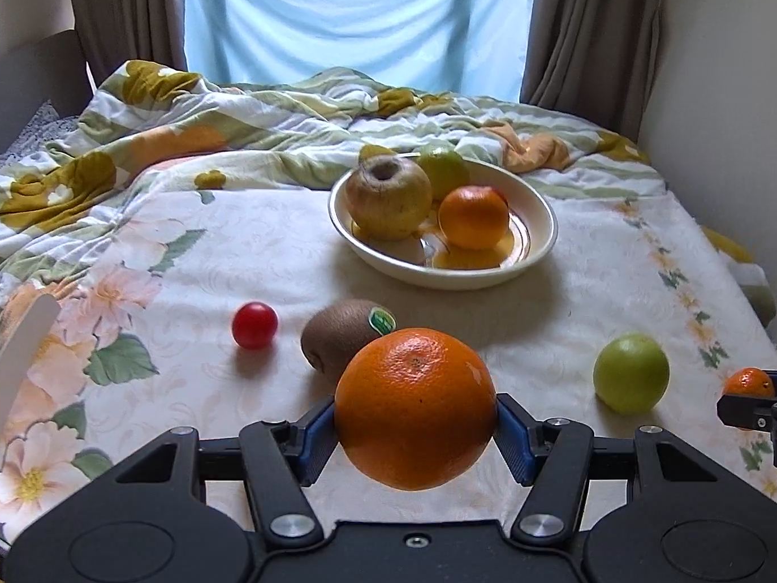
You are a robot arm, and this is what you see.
Pushing a blind up over this picture from the bottom, which disappears first: the yellowish apple located at x=387, y=197 or the kiwi located at x=338, y=338? Return JSON.
=> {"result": "the kiwi"}
If you rotated this photo by 180 degrees, would the yellowish apple located at x=387, y=197 be the higher of the two, compared with the kiwi located at x=338, y=338? Return JSON.
=> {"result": "no"}
Would a depth camera at this viewpoint give the green fruit located at x=444, y=168 a greater depth reading than the kiwi located at x=338, y=338? Return JSON.
=> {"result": "yes"}
